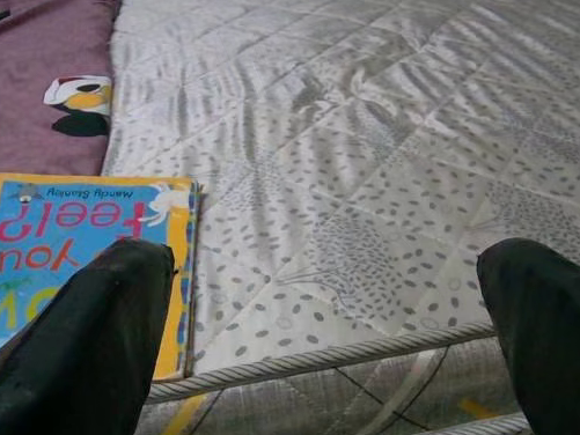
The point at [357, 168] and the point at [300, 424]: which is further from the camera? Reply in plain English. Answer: It would be the point at [357, 168].
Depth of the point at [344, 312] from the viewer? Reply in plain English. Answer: The camera is 31.6 centimeters from the point at [344, 312].
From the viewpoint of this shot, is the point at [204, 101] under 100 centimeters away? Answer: Yes
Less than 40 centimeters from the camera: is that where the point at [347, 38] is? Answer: No
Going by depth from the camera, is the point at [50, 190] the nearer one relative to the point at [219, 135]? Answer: Yes
